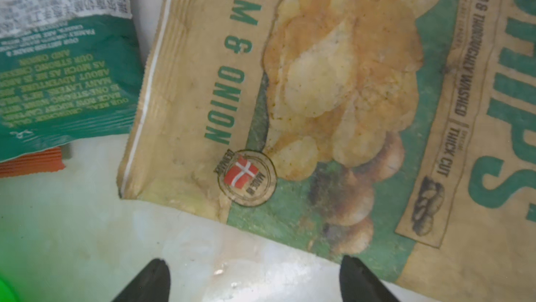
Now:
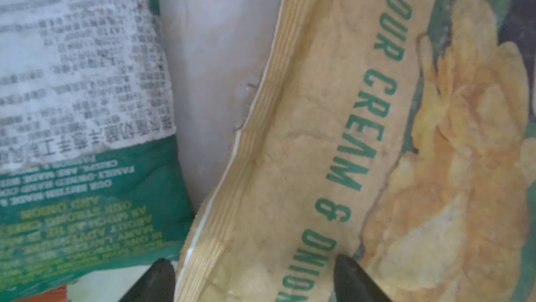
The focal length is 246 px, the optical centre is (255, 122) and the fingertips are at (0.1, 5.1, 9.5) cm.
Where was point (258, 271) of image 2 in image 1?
[189, 109]
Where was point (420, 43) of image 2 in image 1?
out of view
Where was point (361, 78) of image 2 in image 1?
out of view
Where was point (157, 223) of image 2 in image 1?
[114, 76]
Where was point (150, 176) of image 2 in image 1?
[108, 41]
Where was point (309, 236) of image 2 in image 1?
[223, 70]
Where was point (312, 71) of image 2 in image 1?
out of view
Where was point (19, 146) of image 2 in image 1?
[20, 18]
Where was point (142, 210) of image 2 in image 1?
[101, 63]
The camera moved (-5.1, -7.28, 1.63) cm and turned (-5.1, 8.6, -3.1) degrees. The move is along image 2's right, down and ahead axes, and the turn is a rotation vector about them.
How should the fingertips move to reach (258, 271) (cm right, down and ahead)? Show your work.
In image 1: (189, 109)
Lens distortion: small
Without the rotation = (189, 109) rotated by (5.1, -8.6, 3.1) degrees = (148, 81)
Shift in y = 81 − 271 = -190 px
Pixels from centre = 81 − 122 = -41 px
Depth = (focal length × move down − pixels from centre × move ahead) / shift = (246 × (-7.28) − (-41) × 1.63) / (-190) = (-1790.88 − (-66.83)) / (-190) = -1724.05 / (-190) = 9.1 cm
Right of the camera ≈ 0.1 cm
Down from the camera ≈ 5.1 cm
Offset = (right, down, depth) − fingertips = (0.1, 5.1, 9.1) − (0.1, 5.1, 9.5) = (0.0, 0.0, -0.4) cm
Between the fingers? yes
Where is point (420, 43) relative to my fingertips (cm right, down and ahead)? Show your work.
In image 1: out of view, so can't triangulate
Depth ≈ 9.3 cm
Right of the camera ≈ 6.2 cm
Down from the camera ≈ -2.8 cm
Offset = (right, down, depth) − fingertips = (6.2, -2.8, 9.3) − (0.1, 5.1, 9.5) = (6.1, -7.9, -0.2) cm
Between the fingers? no
